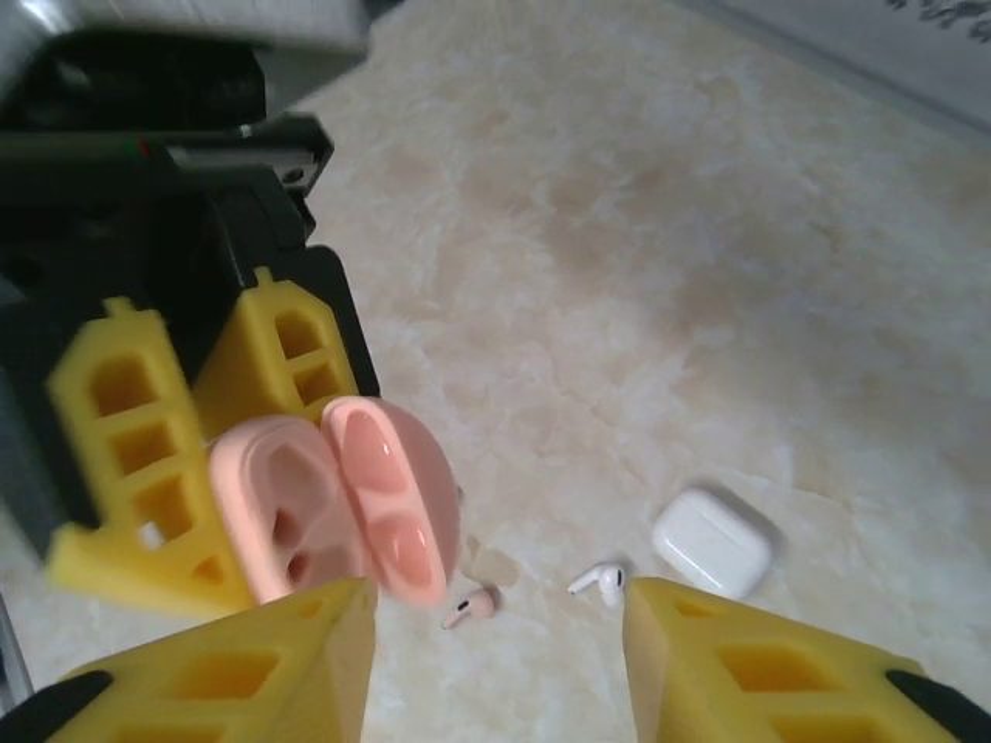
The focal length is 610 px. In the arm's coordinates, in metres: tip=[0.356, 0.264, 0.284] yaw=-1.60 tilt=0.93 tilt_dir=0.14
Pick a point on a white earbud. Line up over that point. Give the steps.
White earbud: at (601, 582)
Where the gripper would land: (604, 659)
Offset right in the image ~ 0.002 m
Offset up in the image ~ 0.039 m
Image right, in the arm's axes = (cos(yaw), sin(yaw)) = (cos(-1.60), sin(-1.60)) = (-0.029, -1.000)
Image up, in the arm's axes = (-sin(yaw), cos(yaw)) = (1.000, -0.029)
Move = offset right * image right + offset up * image up = 0.002 * (-0.029, -1.000) + 0.039 * (1.000, -0.029) = (0.039, -0.003) m
New position = tip + move = (0.356, 0.264) + (0.039, -0.003) = (0.395, 0.261) m
Distance to move = sqrt(0.039**2 + (-0.003)**2) = 0.039 m
Lined up to begin with (within 0.02 m)? 0.039 >= 0.02, so no
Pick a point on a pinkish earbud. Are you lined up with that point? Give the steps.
Pinkish earbud: at (474, 607)
Where the gripper would land: (604, 659)
Offset right in the image ~ -0.072 m
Offset up in the image ~ 0.028 m
Image right, in the arm's axes = (cos(yaw), sin(yaw)) = (cos(-1.60), sin(-1.60)) = (-0.029, -1.000)
Image up, in the arm's axes = (-sin(yaw), cos(yaw)) = (1.000, -0.029)
Move = offset right * image right + offset up * image up = -0.072 * (-0.029, -1.000) + 0.028 * (1.000, -0.029) = (0.030, 0.071) m
New position = tip + move = (0.356, 0.264) + (0.030, 0.071) = (0.386, 0.335) m
Distance to move = sqrt(0.030**2 + 0.071**2) = 0.077 m
Lined up (within 0.02 m)? 0.077 >= 0.02, so no
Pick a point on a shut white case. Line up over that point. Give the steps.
Shut white case: at (714, 542)
Where the gripper would land: (604, 659)
Offset right in the image ~ 0.063 m
Offset up in the image ~ 0.057 m
Image right, in the arm's axes = (cos(yaw), sin(yaw)) = (cos(-1.60), sin(-1.60)) = (-0.029, -1.000)
Image up, in the arm's axes = (-sin(yaw), cos(yaw)) = (1.000, -0.029)
Move = offset right * image right + offset up * image up = 0.063 * (-0.029, -1.000) + 0.057 * (1.000, -0.029) = (0.055, -0.065) m
New position = tip + move = (0.356, 0.264) + (0.055, -0.065) = (0.411, 0.199) m
Distance to move = sqrt(0.055**2 + (-0.065)**2) = 0.085 m
Lined up to begin with (within 0.02 m)? 0.085 >= 0.02, so no
